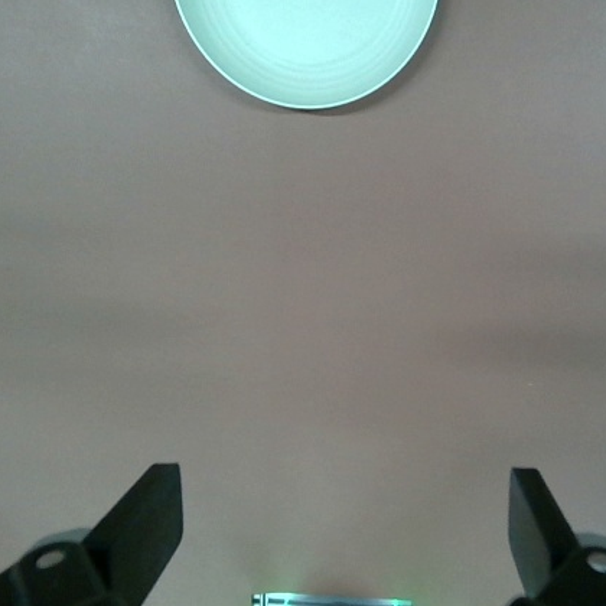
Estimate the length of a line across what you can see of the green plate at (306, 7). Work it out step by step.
Real size: about 21.4 cm
Opposite edges: (181, 19), (433, 19)
Size in the image = 433 - 181 = 252 px
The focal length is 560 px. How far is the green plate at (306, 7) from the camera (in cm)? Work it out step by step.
Distance from the camera = focal length * real size / size in the image = 560 * 21.4 / 252 = 47.6 cm
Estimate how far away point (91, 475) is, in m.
0.618
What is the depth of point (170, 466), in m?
0.144
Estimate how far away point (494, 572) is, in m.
0.652
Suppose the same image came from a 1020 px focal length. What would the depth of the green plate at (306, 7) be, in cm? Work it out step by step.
Distance from the camera = focal length * real size / size in the image = 1020 * 21.4 / 252 = 86.6 cm
